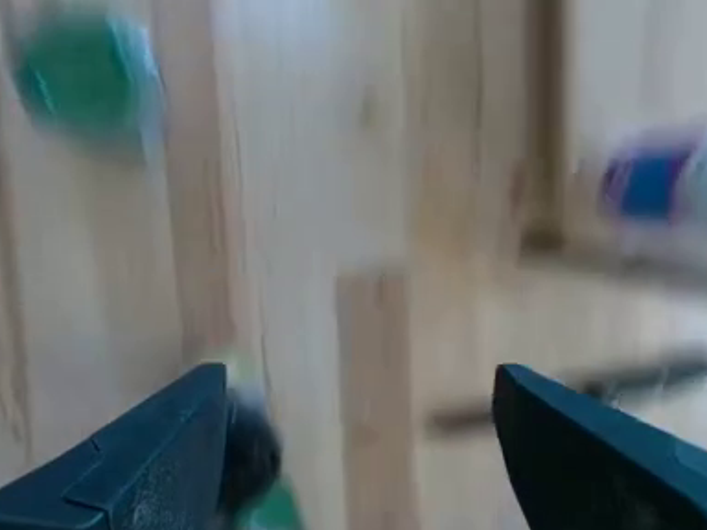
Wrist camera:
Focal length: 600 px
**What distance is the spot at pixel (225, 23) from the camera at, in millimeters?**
roughly 305 millimeters

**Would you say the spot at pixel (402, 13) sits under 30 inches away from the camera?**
yes

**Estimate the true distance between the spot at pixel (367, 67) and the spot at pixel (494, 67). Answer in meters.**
roughly 0.075 meters

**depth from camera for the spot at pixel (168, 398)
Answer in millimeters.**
roughly 85 millimeters

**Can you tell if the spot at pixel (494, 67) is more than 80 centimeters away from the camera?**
no

